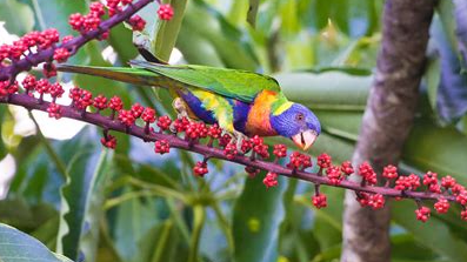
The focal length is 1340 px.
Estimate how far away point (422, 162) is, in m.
1.893
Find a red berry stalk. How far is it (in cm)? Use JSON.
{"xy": [227, 149], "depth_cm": 129.2}
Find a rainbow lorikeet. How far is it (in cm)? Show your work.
Pixel: (220, 99)
Opposite edges: (60, 66), (319, 127)
Size in the image = √((319 − 60)² + (127 − 66)²) = 266 px
True size ≈ 28.3 cm
Depth = focal length × true size / size in the image = 1340 × 28.3 / 266 = 142.6 cm
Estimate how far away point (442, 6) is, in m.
1.762
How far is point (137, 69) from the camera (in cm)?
135.9
